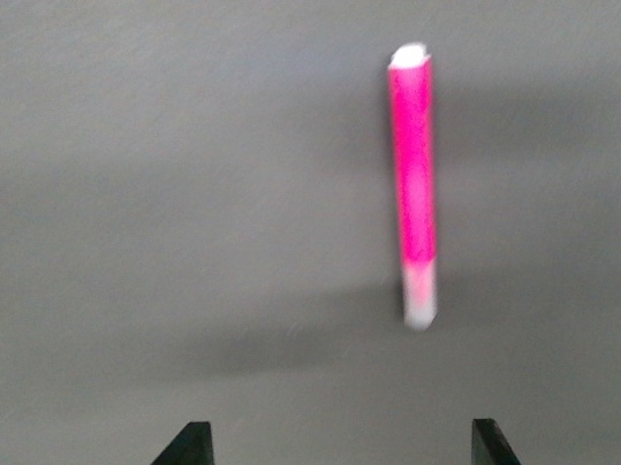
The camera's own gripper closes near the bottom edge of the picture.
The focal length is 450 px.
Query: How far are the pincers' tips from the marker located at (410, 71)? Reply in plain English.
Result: Distance from the fingertips to the marker located at (410, 71): 156 mm.
